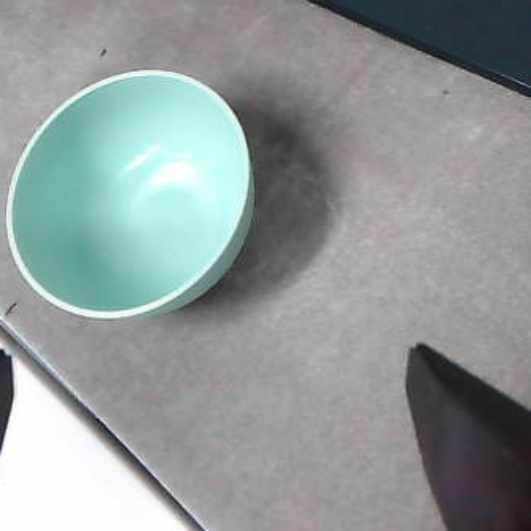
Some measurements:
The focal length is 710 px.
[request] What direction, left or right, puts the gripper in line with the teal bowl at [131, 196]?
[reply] Left.
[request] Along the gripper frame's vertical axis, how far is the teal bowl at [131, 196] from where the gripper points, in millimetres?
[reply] 64 mm down.
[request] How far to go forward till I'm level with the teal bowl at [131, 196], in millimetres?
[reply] Roughly 251 mm.
